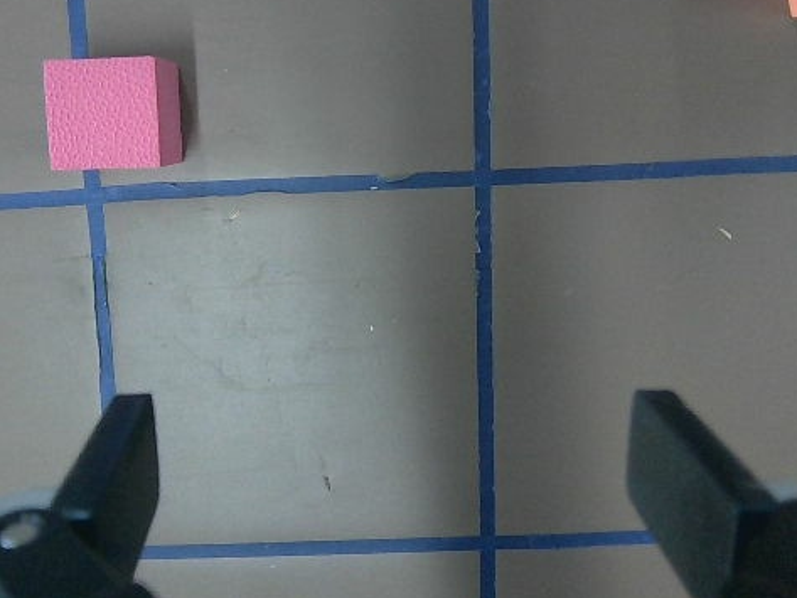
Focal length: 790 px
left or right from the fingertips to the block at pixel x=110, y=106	left
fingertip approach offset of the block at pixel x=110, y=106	269 millimetres
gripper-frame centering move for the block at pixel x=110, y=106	left by 137 millimetres, then up by 41 millimetres
